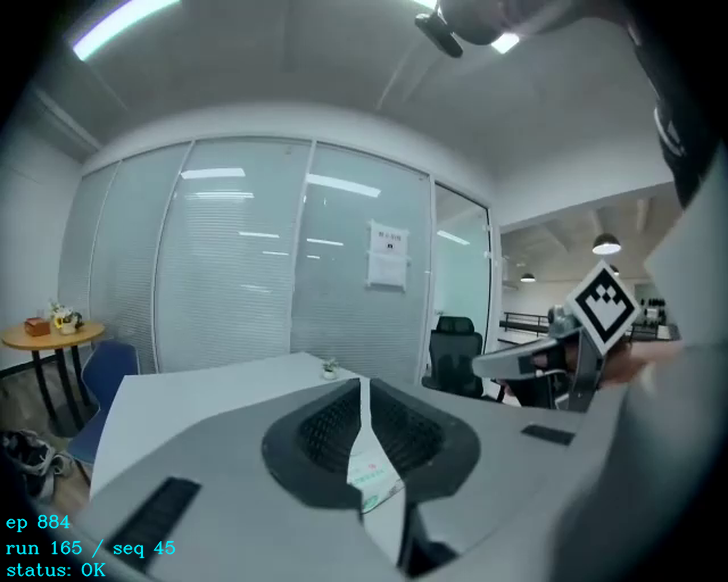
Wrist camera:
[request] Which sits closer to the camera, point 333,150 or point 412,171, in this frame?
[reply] Point 333,150 is the nearer one.
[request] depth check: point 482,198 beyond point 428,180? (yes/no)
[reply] Yes
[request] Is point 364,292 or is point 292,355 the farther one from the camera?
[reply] That would be point 364,292.
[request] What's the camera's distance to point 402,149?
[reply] Estimated at 144 cm.
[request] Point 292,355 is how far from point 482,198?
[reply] It's about 269 cm.
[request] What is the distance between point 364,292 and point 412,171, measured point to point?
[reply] I get 132 cm.
